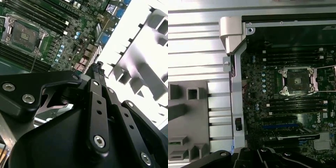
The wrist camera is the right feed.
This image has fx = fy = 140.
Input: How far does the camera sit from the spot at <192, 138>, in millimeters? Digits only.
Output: 360
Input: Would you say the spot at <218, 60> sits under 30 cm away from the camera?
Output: nope
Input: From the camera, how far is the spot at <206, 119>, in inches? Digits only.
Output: 14.4
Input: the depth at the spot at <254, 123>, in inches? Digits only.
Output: 14.2
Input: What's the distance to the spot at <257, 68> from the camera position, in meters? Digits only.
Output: 0.365
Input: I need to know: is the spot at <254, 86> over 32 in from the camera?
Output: nope
